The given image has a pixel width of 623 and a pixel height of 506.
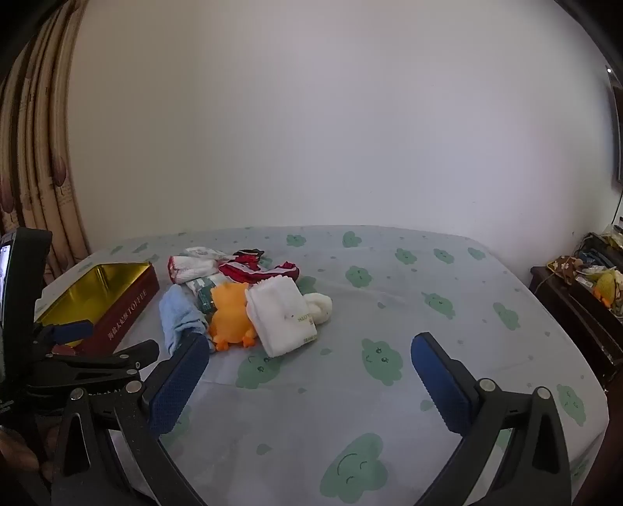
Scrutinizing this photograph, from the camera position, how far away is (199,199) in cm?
59.3

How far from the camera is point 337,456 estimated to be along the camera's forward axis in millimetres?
144

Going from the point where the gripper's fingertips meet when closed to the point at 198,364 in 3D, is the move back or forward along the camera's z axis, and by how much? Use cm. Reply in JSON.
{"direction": "back", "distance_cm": 3.9}

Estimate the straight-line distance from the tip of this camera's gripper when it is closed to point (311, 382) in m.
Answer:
0.115

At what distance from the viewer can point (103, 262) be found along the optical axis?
51.1 cm

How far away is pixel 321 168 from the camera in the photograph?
20.64 inches

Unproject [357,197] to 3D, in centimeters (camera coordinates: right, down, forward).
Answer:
(11.3, -15.6, 54.5)

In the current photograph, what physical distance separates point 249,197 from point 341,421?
53.6 cm

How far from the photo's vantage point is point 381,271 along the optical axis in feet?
1.292

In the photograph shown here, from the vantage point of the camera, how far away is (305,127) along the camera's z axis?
481mm

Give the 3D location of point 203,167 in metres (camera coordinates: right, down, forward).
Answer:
(-0.276, -0.253, 0.549)

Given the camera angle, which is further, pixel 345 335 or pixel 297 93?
pixel 297 93

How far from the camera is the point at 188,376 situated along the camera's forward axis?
0.080 m

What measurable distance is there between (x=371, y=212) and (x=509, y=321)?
39.7 centimetres

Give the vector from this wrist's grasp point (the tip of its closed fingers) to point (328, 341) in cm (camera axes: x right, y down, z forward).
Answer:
(2.0, 5.1, 13.2)

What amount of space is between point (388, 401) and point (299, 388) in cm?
8.4

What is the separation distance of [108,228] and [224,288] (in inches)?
31.68

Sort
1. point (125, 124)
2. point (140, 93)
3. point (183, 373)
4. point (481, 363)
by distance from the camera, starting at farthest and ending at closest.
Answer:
1. point (125, 124)
2. point (140, 93)
3. point (481, 363)
4. point (183, 373)

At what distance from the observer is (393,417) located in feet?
0.557

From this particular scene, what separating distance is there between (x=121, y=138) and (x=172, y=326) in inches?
27.71

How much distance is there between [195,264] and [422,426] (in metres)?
0.382

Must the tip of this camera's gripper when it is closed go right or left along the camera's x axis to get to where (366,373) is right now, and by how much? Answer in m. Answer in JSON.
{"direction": "right", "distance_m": 0.056}

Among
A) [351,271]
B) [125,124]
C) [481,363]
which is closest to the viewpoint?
[481,363]

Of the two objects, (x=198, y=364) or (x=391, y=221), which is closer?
(x=198, y=364)

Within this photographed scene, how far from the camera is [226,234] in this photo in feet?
1.931

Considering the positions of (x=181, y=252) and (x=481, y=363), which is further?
(x=181, y=252)

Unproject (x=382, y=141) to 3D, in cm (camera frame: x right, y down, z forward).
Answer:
(16.5, -27.6, 47.5)
